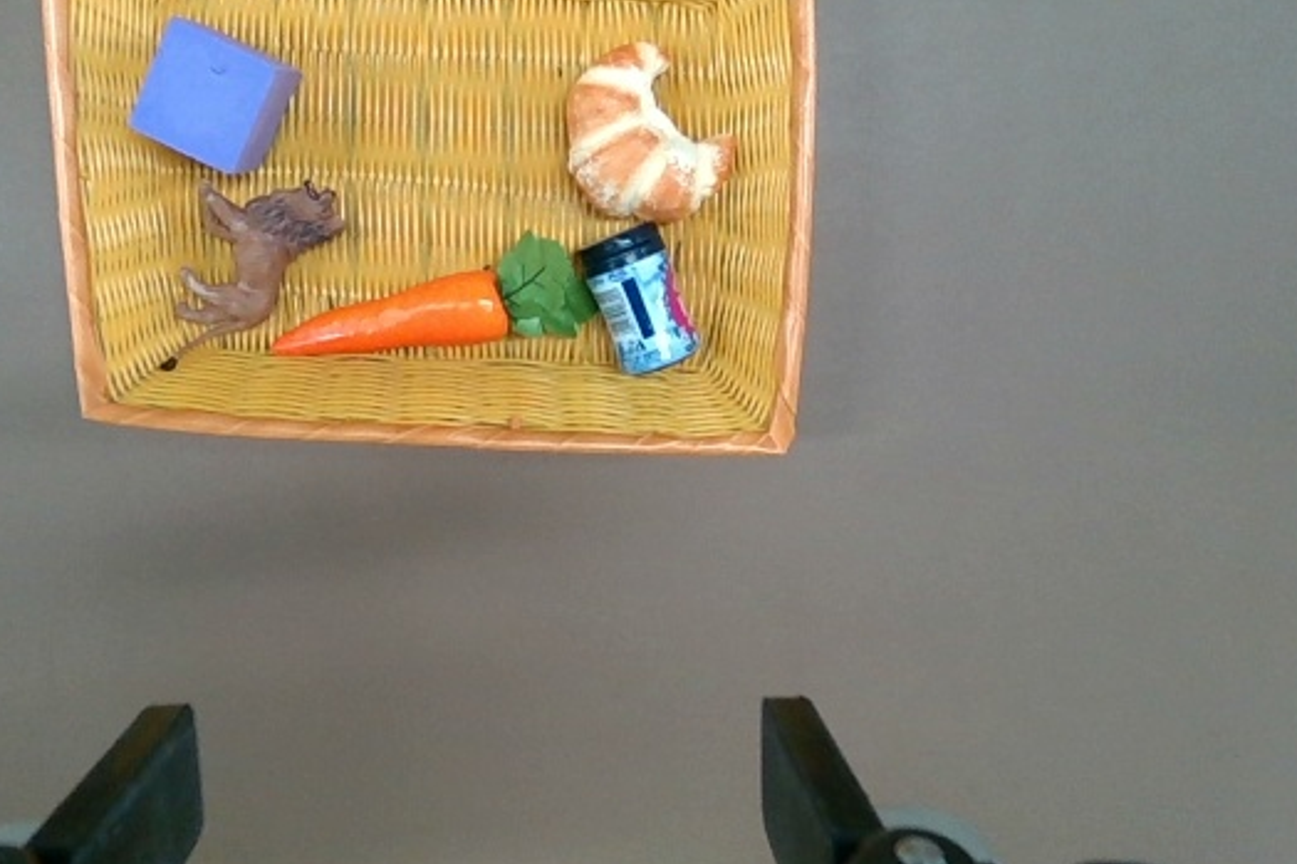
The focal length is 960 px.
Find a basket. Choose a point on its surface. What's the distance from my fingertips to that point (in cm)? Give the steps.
Where the fingertips would meet: pixel (484, 714), depth ≈ 16.4 cm
Basket: pixel (439, 16), depth ≈ 54.1 cm
Ahead = object depth - fingertip depth = 54.1 - 16.4 = 37.7 cm
Right of the fingertips ≈ -5.1 cm
Down from the fingertips ≈ -25.7 cm
Total distance = sqrt(ahead^2 + right^2 + down^2) = sqrt(37.7^2 + (-5.1)^2 + (-25.7)^2) = 45.9 cm
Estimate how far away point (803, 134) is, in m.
0.489
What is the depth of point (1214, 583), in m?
0.592
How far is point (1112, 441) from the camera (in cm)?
57.8
